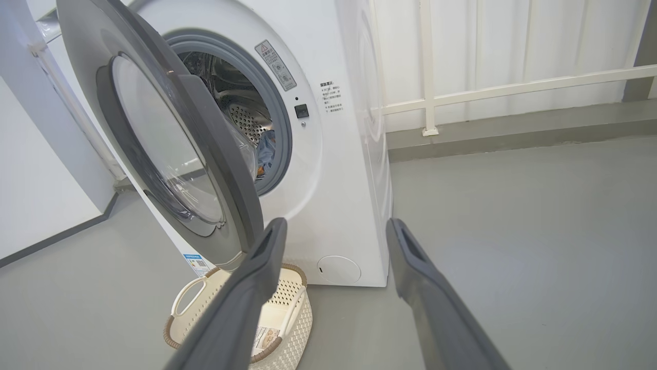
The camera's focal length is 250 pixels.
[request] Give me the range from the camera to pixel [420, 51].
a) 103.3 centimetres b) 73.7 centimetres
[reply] a)
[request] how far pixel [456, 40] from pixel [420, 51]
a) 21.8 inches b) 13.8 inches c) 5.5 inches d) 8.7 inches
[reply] c)
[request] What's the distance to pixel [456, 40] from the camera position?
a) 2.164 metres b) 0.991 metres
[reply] b)
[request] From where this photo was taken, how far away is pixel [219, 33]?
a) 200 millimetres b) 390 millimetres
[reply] b)
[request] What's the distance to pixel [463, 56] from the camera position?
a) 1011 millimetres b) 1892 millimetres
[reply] a)
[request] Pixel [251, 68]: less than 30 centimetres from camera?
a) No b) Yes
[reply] a)
